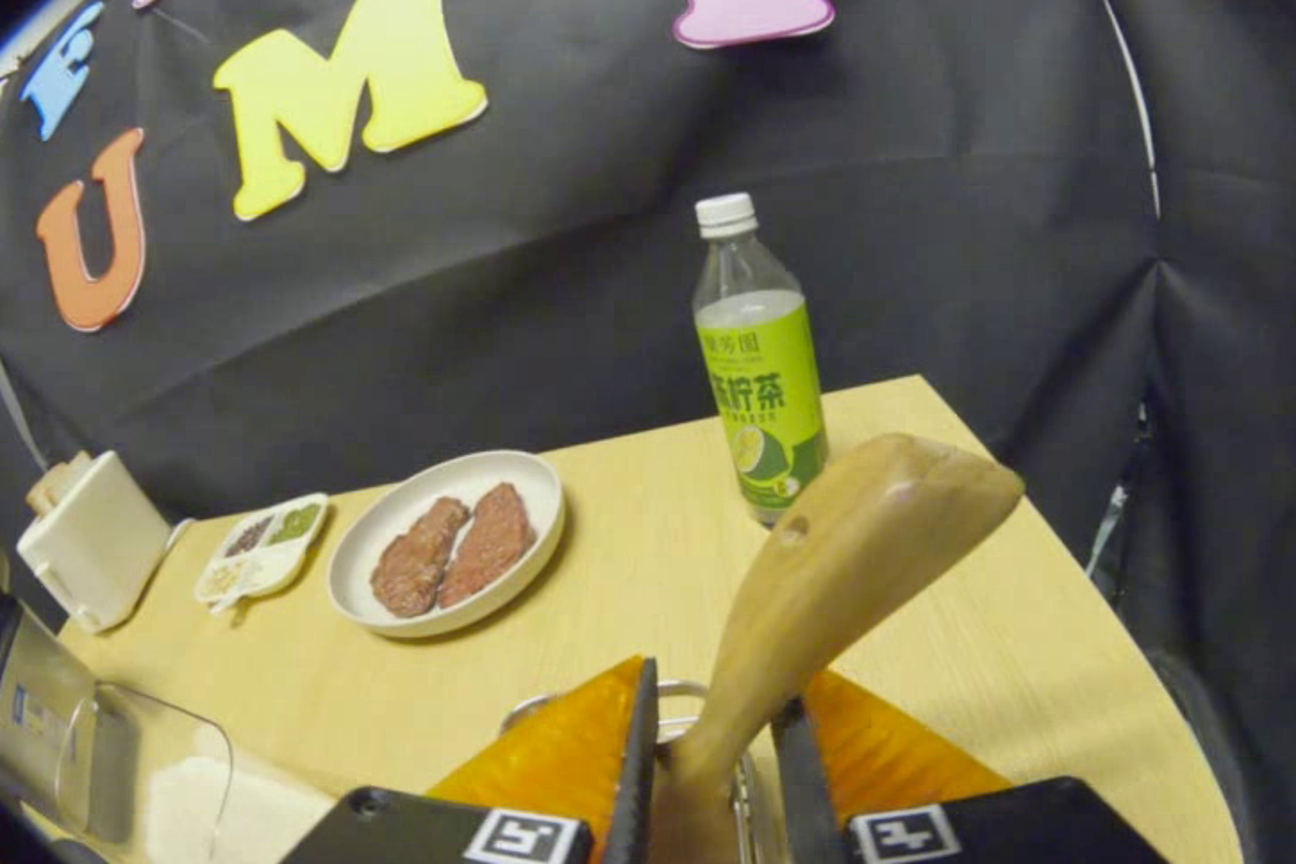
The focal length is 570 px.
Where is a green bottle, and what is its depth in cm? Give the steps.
Position in the image: (750, 315)
Edges: (708, 368), (813, 347)
Size in the image = sqrt((813 - 708)^2 + (368 - 347)^2) = 107 px
True size ≈ 5.7 cm
Distance from the camera = focal length * true size / size in the image = 570 * 5.7 / 107 = 30.4 cm
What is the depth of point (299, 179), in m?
0.475
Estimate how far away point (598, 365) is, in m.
0.610
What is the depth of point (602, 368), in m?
0.612
